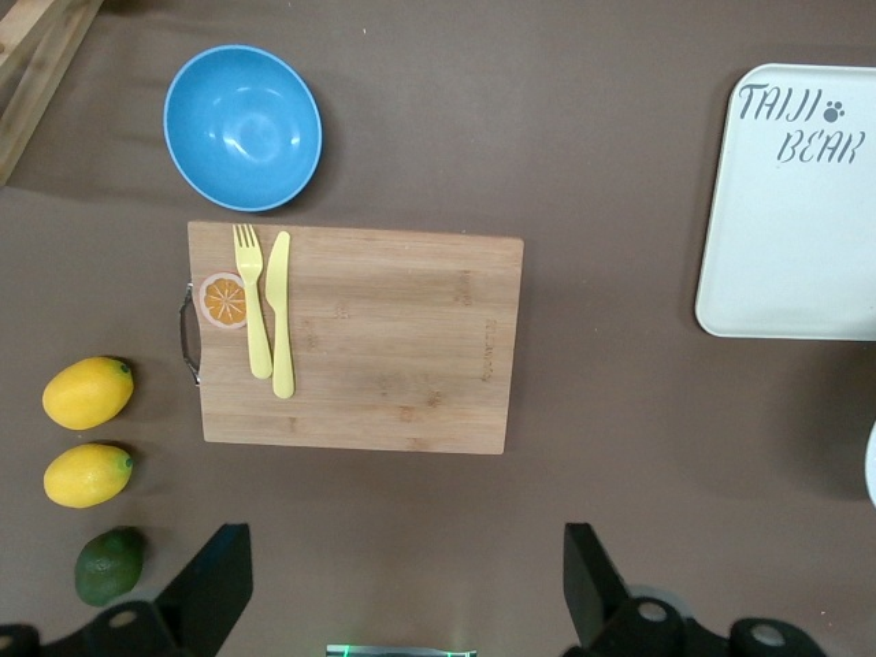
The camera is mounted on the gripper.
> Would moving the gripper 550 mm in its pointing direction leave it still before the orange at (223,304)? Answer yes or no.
No.
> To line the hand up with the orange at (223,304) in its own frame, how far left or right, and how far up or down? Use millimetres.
Left: 209 mm, then up: 60 mm.
